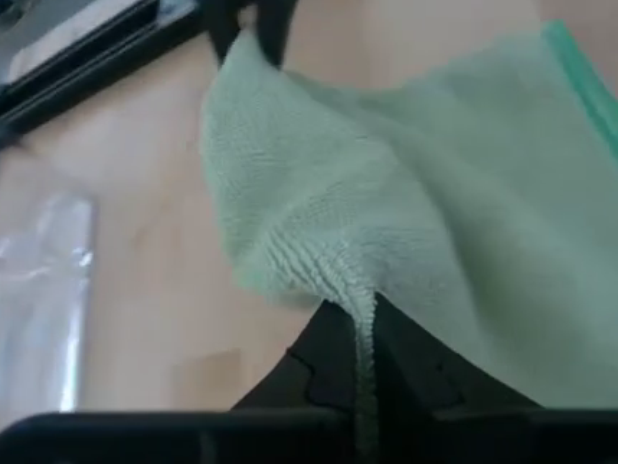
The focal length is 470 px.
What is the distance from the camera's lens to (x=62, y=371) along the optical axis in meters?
0.30

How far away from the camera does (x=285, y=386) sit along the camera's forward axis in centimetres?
6.3

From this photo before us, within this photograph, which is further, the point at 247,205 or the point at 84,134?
the point at 84,134

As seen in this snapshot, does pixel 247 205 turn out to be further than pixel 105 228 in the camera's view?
No

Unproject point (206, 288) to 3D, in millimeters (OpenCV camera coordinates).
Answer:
(-58, 32, 266)

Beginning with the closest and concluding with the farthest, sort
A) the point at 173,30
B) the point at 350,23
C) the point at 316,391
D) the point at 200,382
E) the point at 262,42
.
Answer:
the point at 316,391, the point at 262,42, the point at 200,382, the point at 350,23, the point at 173,30

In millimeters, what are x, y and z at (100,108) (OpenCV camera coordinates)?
(-191, -113, 427)

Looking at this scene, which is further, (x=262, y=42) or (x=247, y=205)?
(x=262, y=42)

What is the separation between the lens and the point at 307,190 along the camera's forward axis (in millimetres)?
131

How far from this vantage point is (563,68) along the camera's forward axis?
0.21 m

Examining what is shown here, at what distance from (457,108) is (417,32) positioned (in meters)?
0.08

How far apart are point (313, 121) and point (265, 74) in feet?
0.08

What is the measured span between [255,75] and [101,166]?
0.27 m

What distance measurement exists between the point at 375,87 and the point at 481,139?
0.09m

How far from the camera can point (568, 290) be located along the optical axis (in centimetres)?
15.8

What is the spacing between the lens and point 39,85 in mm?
483

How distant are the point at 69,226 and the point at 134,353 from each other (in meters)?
0.15

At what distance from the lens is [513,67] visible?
0.22 m

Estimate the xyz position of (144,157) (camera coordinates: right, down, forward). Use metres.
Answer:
(-0.125, -0.057, 0.357)

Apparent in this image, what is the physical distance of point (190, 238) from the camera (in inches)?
11.46

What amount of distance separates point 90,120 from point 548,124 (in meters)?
0.38

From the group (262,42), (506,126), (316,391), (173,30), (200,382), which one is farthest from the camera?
(173,30)

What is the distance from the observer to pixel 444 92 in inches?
8.79
